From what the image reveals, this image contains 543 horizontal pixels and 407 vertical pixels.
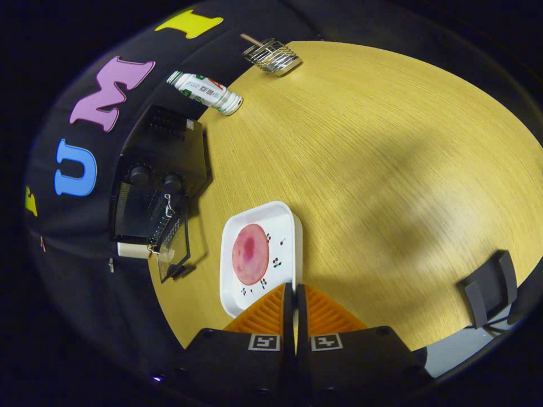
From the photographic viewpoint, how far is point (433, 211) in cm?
10.5

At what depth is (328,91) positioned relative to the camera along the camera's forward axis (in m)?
0.20

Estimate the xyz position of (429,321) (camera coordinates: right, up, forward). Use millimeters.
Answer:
(127, -115, 78)

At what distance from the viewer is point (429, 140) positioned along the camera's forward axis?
11.3cm

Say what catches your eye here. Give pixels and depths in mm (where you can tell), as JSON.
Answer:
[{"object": "yellow-tan table", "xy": [384, 169], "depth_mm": 140}, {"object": "toaster oven", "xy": [160, 169], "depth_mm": 256}, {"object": "wire rack", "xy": [271, 56]}, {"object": "tray", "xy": [284, 226], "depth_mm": 177}, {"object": "white-and-green bottle", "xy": [205, 92], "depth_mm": 283}]

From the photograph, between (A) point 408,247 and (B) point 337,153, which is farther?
(B) point 337,153

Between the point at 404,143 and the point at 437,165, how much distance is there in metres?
0.04

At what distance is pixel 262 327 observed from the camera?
8.0 cm

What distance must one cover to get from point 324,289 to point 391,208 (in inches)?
4.09

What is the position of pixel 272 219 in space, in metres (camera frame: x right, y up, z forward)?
(0.001, -0.019, 0.191)

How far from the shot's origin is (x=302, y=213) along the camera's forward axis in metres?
0.18

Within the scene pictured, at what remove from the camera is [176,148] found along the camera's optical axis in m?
0.28

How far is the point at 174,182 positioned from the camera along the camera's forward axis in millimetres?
272

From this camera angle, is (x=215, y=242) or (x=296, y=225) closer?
(x=296, y=225)

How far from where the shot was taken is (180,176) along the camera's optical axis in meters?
0.28

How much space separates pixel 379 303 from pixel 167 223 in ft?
1.36

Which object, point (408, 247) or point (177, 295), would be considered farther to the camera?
point (177, 295)

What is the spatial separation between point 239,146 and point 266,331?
282mm
